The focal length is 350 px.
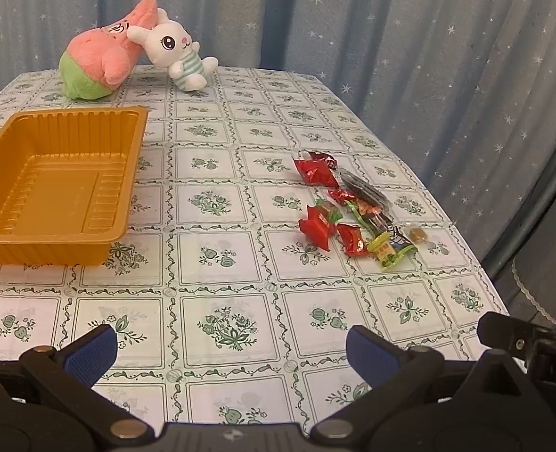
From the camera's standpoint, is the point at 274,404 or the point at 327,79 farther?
the point at 327,79

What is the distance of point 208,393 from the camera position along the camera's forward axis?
0.843 ft

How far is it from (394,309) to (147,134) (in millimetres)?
431

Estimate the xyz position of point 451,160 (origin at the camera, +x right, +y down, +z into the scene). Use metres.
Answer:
(0.639, -0.242, 1.165)

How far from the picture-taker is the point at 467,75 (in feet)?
2.880

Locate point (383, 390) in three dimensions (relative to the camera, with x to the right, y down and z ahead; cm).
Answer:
(2.6, 3.8, 7.4)

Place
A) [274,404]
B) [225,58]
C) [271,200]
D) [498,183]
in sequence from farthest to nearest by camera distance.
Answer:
1. [498,183]
2. [225,58]
3. [271,200]
4. [274,404]

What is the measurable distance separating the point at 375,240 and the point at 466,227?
1.096 meters

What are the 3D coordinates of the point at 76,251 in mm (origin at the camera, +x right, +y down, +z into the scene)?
(-185, 22, 287)

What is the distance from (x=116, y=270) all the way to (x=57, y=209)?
0.411ft

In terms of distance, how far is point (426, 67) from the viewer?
88.2 centimetres

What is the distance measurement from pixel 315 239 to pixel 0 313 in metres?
0.342

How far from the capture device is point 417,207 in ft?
1.701

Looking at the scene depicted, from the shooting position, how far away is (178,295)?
32.0 centimetres

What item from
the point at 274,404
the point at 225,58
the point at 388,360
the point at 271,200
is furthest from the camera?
the point at 225,58

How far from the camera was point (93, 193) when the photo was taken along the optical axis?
0.395 metres

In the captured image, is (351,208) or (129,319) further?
(351,208)

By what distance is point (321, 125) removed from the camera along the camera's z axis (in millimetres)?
651

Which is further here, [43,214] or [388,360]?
[43,214]

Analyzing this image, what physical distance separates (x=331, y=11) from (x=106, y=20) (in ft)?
2.120

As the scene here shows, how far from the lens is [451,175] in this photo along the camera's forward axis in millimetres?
1210

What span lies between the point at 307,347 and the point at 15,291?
290mm

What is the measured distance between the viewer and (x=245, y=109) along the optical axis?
63.6 centimetres
